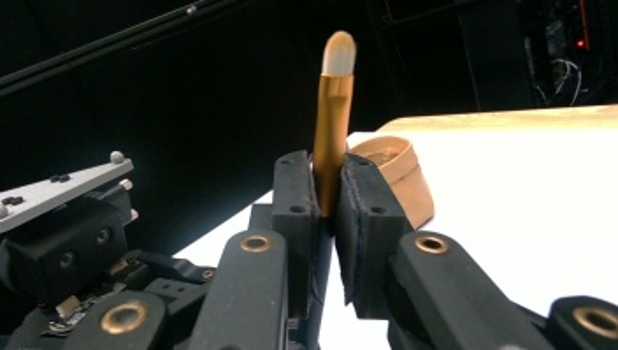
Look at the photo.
<question>What is the true 3D distance from the point at 422,335 to the point at 313,340 (centimeters)? A rough figure will do.</question>
<answer>6 cm</answer>
<question>Distance of the point at 355,336 from the lens (centimeters)? A rough figure will do.</question>
<answer>27 cm</answer>
<question>Check: the point at 88,292 nearer than 26 cm to camera?</question>
<answer>yes</answer>
<question>Does the point at 123,343 appear deeper in the image than the point at 69,257?</question>
<answer>no</answer>
